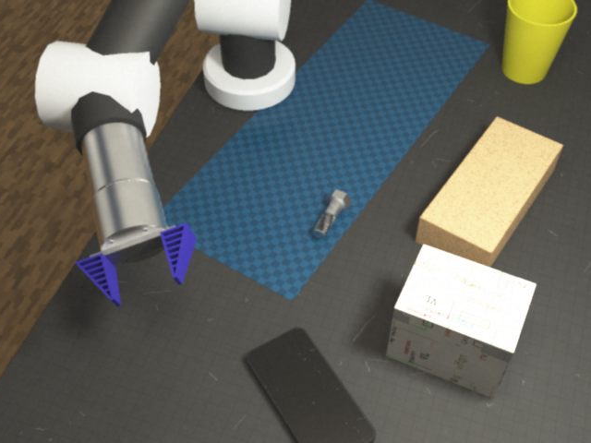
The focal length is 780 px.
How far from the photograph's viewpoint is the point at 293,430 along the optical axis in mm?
757

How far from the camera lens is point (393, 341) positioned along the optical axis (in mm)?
790

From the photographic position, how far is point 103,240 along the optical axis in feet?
2.410

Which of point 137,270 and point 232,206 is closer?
point 137,270

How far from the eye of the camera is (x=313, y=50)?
1.135m

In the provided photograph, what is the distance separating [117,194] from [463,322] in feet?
1.148

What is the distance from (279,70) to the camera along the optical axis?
3.454ft

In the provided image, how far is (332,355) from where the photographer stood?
818mm

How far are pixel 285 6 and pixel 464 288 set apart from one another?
447 millimetres

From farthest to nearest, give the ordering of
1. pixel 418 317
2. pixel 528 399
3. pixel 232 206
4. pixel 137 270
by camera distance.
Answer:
pixel 232 206 → pixel 137 270 → pixel 528 399 → pixel 418 317

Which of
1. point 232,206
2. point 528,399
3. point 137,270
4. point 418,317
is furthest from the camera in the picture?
point 232,206

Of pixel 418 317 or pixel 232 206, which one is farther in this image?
pixel 232 206

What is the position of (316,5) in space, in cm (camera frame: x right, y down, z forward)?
(3.2, -33.3, 120.3)

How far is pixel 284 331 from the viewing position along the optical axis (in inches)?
32.94

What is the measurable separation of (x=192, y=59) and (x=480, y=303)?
184.3 centimetres

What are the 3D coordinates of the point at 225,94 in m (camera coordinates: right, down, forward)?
(-0.093, -0.169, 1.037)

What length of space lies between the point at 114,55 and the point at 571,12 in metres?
0.603

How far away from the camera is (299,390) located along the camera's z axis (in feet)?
2.572

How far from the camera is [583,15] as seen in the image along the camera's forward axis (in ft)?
3.892

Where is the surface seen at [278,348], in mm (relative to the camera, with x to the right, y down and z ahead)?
(-18, 133, 815)

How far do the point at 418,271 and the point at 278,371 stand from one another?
176 mm

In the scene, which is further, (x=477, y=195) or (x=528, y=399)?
(x=477, y=195)

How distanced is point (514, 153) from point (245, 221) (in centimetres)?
33.5
